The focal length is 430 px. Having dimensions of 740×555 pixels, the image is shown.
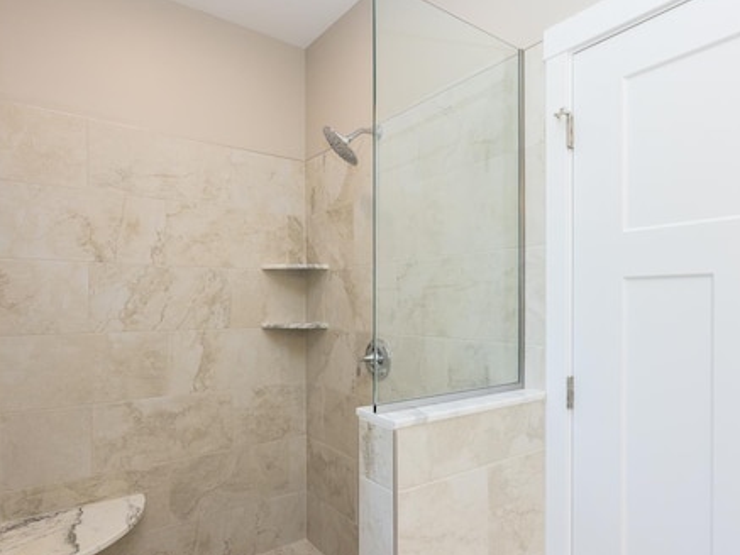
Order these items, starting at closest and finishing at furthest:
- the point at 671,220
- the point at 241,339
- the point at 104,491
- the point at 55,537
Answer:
the point at 671,220
the point at 55,537
the point at 104,491
the point at 241,339

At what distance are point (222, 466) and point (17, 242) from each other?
1.30 m

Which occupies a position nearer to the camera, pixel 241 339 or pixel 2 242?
pixel 2 242

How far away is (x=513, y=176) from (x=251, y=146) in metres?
1.36

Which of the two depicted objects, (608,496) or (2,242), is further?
(2,242)

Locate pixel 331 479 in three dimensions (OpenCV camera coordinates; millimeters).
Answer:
(-203, 1017, 2080)

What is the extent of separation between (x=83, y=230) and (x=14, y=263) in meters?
0.27

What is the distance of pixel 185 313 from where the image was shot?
1933 millimetres

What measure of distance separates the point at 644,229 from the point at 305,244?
160 centimetres

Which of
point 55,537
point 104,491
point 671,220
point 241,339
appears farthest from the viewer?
point 241,339

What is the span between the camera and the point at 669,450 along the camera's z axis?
106cm

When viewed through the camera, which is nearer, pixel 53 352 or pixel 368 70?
pixel 53 352

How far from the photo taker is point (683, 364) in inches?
41.5

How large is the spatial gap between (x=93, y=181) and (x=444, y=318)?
153cm

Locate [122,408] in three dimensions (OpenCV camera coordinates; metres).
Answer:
(-1.07, 0.57, 1.74)

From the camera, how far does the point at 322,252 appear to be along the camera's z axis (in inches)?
87.2

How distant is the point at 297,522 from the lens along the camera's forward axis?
220cm

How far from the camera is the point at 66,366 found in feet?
5.34

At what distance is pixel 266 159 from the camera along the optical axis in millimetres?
2242

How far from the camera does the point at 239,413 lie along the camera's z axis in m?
2.07

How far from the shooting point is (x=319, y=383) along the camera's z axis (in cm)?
219

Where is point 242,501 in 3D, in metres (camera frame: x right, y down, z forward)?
(-0.64, 1.13, 2.04)

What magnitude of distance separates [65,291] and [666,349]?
6.64 ft
